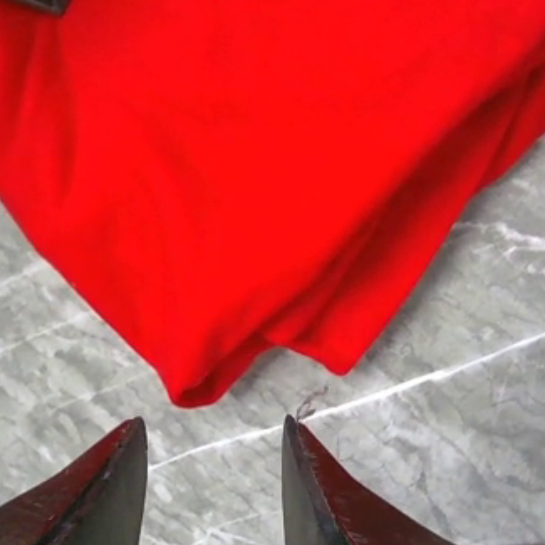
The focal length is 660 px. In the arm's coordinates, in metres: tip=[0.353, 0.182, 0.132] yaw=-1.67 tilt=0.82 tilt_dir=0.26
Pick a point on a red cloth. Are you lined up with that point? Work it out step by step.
Red cloth: pixel (242, 148)
Going straight down, the gripper lands at: (323, 372)
Error right in the image ≈ -0.026 m
Error up in the image ≈ 0.081 m
Image right, in the arm's axes = (cos(yaw), sin(yaw)) = (cos(-1.67), sin(-1.67)) = (-0.099, -0.995)
Image up, in the arm's axes = (-sin(yaw), cos(yaw)) = (0.995, -0.099)
Move = error right * image right + error up * image up = -0.026 * (-0.099, -0.995) + 0.081 * (0.995, -0.099) = (0.083, 0.018) m
Target = tip + move = (0.353, 0.182) + (0.083, 0.018) = (0.436, 0.200) m
Distance to move = sqrt(0.083^2 + 0.018^2) = 0.085 m
Lined up (within 0.02 m)? 0.085 >= 0.02, so no
